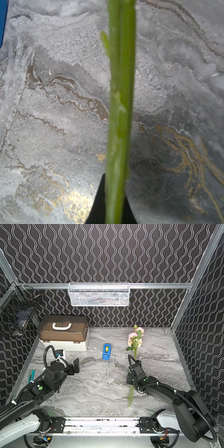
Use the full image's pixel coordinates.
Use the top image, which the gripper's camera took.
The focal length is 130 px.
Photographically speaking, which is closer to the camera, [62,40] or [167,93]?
[167,93]

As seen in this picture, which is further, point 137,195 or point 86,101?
point 86,101

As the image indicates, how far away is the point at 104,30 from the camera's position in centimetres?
13.2

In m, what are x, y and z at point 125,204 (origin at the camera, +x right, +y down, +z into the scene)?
(0.008, 0.050, 0.074)

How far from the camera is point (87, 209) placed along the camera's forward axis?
4.77 inches

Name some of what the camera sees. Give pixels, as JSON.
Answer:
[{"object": "stems", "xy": [120, 97]}]

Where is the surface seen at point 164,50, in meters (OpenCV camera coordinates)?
(0.048, -0.053, 0.115)

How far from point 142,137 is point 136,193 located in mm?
46

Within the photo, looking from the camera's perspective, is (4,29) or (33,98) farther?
(4,29)

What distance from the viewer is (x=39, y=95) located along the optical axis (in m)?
0.15

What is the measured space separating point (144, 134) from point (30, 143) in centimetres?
12.7

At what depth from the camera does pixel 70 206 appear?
0.413 feet

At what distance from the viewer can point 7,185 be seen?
5.80 inches

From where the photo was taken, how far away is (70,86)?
137 mm

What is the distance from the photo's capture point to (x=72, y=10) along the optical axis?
0.475 ft

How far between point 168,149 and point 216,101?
0.05m

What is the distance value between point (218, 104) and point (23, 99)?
200 millimetres

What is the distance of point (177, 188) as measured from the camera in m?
0.10
